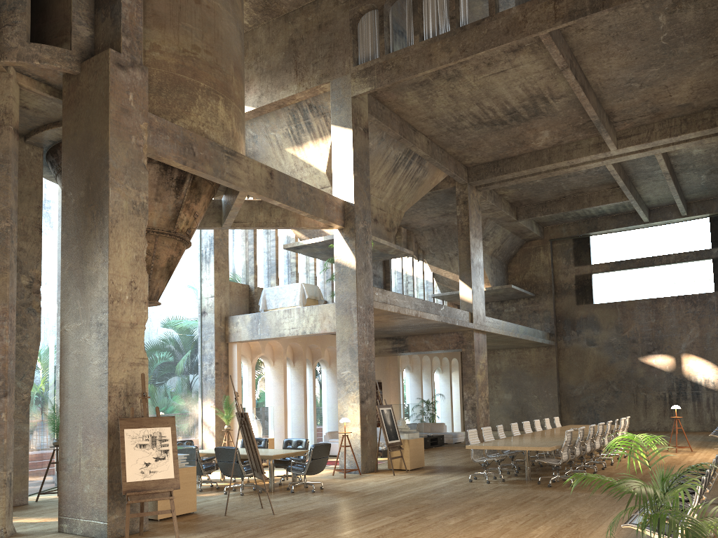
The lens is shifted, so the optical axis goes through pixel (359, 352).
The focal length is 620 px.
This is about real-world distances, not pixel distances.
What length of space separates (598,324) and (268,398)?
3495 centimetres

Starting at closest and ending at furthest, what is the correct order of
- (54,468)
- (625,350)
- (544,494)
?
(544,494)
(625,350)
(54,468)

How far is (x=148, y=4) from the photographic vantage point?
34.4 feet

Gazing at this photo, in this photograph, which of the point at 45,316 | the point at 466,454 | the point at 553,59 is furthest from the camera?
the point at 45,316

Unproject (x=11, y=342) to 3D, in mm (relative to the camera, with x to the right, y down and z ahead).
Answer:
(-4742, -128, 8410)

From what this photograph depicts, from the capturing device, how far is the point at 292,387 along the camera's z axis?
19.4 m

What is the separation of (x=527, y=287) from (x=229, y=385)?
16.9 m

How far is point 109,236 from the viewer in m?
8.07

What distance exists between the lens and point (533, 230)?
2710 centimetres

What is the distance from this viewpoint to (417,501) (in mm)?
10023

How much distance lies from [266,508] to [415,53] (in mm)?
10231

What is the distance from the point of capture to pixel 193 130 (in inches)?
424

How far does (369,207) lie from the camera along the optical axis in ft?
48.8

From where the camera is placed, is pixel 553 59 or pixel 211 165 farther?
pixel 553 59

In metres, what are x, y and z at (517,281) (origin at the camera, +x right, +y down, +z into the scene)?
(7.48, -3.34, 29.01)

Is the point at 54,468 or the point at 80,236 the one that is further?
the point at 54,468

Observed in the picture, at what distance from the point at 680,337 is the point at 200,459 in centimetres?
2111

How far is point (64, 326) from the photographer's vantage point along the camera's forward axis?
8.50 metres

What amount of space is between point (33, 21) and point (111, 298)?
6.24 m

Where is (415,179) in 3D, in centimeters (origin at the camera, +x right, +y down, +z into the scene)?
(180, -552, 1969)

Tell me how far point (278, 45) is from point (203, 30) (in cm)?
526

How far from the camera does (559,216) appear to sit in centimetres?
2671

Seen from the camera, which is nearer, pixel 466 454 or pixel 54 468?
pixel 466 454
